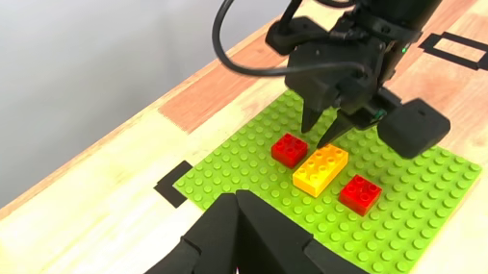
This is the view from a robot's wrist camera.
Consider the yellow brick located at (322, 166). Is the baseplate to its right or its left in the image?
right

Is the measured width of the yellow brick located at (322, 166) below 0.9 inches?
Nope.

